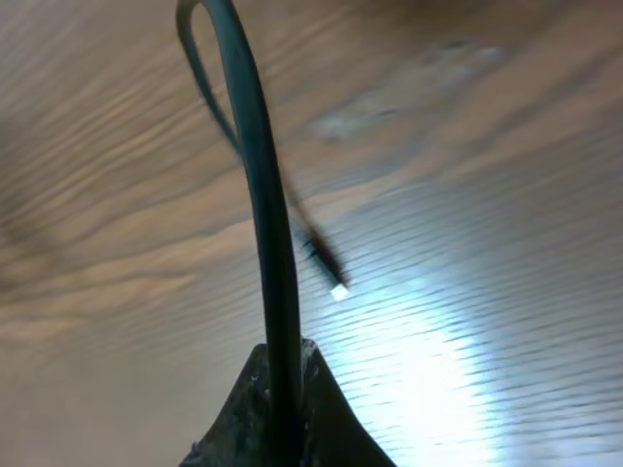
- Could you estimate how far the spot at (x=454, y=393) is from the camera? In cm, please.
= 22.5
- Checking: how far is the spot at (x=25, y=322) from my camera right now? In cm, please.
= 29.8
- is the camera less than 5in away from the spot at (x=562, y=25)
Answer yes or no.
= no
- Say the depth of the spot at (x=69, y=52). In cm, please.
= 22.7
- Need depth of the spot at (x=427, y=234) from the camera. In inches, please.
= 8.1
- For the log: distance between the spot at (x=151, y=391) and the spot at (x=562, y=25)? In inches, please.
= 11.9
